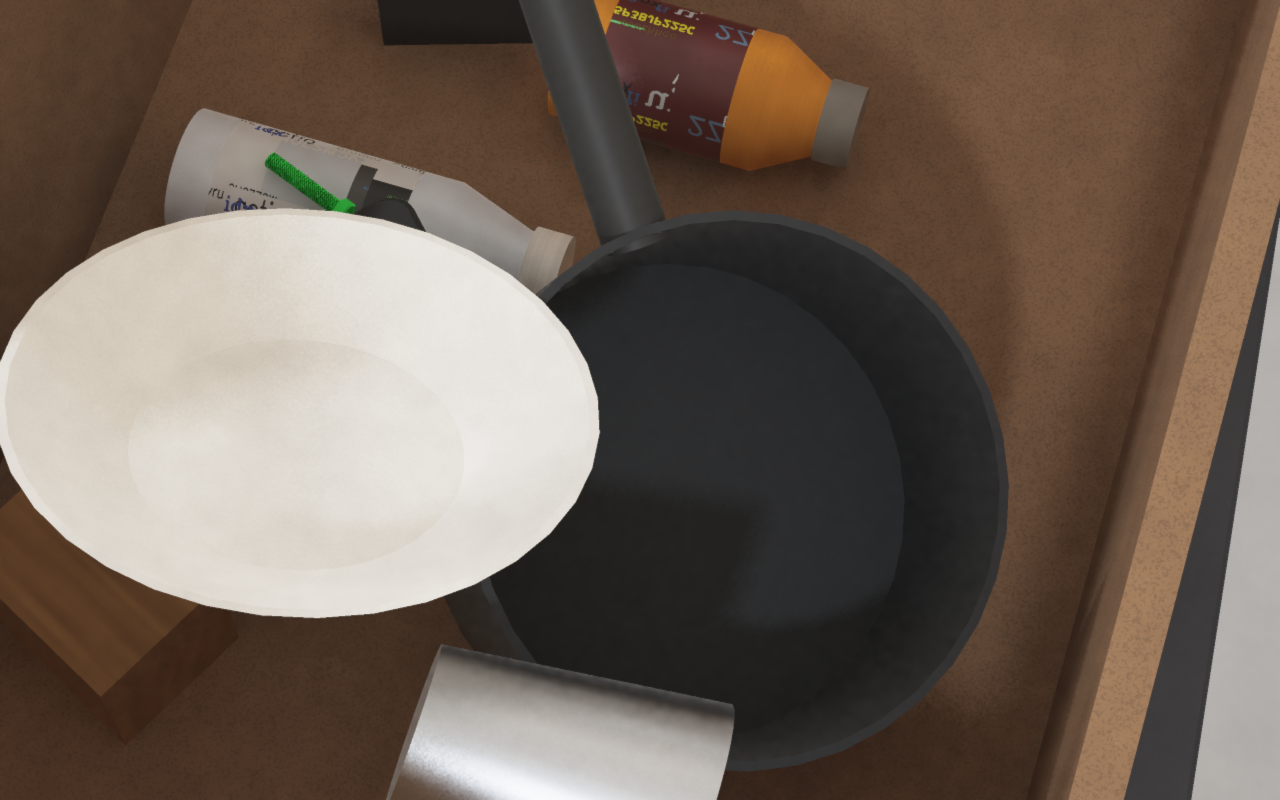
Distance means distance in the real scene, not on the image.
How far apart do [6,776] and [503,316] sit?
256 millimetres

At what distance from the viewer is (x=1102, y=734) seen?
84.8cm

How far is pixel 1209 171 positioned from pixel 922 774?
22.4 cm

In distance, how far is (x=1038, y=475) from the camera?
1107 mm

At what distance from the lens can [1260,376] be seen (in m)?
1.912

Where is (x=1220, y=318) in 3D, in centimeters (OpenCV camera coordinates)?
(16.4, -2.3, 89.4)

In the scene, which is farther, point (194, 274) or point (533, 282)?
point (533, 282)

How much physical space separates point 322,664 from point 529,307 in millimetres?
192

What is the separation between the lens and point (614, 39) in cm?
111.5

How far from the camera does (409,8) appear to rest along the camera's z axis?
1.143 meters

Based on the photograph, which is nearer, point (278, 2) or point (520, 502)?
point (520, 502)

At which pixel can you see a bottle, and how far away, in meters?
(727,88), 1.110 meters

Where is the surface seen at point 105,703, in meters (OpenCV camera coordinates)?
(-0.172, 0.098, 1.023)

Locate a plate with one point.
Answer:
(297, 413)

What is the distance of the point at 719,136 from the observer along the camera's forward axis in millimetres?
1117

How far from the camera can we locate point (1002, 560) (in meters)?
1.096

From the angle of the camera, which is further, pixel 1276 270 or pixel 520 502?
pixel 1276 270

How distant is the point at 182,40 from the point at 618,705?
1.265 ft

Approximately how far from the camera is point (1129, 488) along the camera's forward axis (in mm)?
985
